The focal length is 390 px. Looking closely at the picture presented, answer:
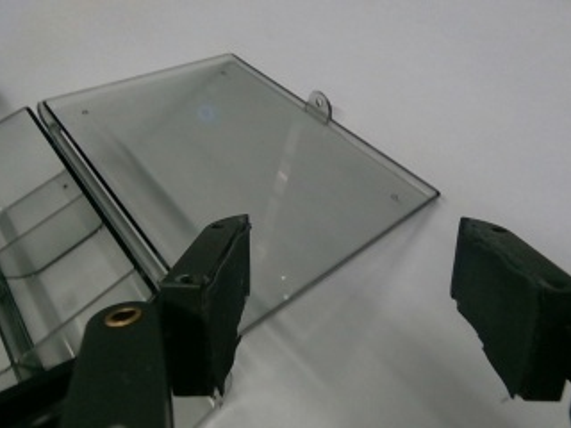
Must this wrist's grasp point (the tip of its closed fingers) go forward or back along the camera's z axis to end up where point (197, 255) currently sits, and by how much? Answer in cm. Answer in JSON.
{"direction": "back", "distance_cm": 3.0}

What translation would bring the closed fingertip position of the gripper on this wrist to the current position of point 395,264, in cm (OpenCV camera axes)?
(3.3, 1.7, 6.2)

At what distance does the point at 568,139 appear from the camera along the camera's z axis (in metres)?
0.190

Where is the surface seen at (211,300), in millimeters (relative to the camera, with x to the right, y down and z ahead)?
(-13, 16, 71)

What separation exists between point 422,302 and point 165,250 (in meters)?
0.128

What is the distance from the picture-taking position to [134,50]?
0.315m

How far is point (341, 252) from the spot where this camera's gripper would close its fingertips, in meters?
0.072

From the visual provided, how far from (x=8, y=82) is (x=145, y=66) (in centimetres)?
12.0

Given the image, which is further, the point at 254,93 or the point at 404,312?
the point at 254,93

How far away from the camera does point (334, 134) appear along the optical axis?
22.4 centimetres

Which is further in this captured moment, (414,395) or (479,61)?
(479,61)

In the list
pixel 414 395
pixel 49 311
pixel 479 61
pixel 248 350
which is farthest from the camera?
pixel 479 61

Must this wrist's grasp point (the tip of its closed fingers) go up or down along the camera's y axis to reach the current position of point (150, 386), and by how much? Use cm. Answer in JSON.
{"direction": "down", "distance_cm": 1.7}

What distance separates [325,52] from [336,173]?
10.8 centimetres

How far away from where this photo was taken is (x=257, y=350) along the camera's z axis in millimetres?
166

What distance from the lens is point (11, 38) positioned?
0.368 meters

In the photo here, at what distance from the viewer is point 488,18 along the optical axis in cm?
25.5

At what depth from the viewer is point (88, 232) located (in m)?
0.220

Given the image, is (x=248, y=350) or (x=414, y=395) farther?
(x=248, y=350)

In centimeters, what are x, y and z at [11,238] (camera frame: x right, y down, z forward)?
(-15.4, 1.4, 23.0)

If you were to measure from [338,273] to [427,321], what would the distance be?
0.044m

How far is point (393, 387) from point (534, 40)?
0.762ft

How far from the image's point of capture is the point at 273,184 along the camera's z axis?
0.697 ft

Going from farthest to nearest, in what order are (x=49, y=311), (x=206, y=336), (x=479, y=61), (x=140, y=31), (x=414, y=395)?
(x=140, y=31)
(x=479, y=61)
(x=49, y=311)
(x=414, y=395)
(x=206, y=336)

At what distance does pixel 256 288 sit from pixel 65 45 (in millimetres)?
296

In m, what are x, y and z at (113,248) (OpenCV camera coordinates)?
(-0.090, 0.018, 0.211)

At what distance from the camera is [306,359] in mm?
160
